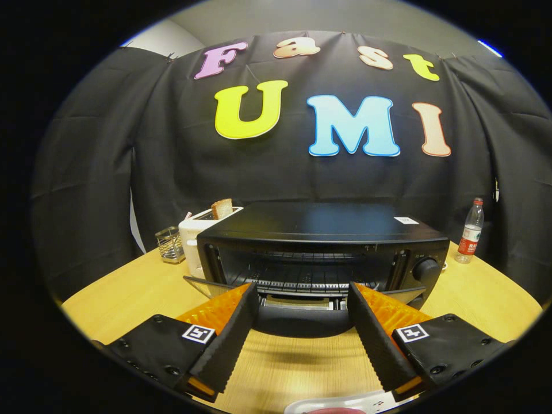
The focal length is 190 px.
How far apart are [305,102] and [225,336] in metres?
0.768

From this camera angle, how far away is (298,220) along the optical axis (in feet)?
0.862

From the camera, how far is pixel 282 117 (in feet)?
2.045

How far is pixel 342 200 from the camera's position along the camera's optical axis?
0.633 m

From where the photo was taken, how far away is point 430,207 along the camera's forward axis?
0.564 meters

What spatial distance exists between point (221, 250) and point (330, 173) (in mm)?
523

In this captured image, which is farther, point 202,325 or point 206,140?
point 206,140

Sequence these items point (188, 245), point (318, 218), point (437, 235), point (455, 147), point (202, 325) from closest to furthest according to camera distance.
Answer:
point (202, 325) → point (437, 235) → point (318, 218) → point (188, 245) → point (455, 147)

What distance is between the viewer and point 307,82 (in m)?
0.585

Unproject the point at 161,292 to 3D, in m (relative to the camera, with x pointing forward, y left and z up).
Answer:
(0.285, 0.247, -0.194)

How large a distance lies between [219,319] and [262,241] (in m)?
0.116

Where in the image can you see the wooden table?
[123,293]

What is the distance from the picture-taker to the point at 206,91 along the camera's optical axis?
0.649 m

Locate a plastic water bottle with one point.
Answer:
(471, 231)

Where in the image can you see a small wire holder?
(169,244)

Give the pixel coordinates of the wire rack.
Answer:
(301, 277)

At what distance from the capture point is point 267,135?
0.642 metres

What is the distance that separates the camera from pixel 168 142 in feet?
2.286

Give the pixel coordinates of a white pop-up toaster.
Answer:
(193, 233)

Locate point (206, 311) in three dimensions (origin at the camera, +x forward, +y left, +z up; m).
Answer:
(0.092, 0.047, -0.073)

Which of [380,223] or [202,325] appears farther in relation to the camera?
[380,223]

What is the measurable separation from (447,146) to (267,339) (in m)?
0.974

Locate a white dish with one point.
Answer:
(307, 406)
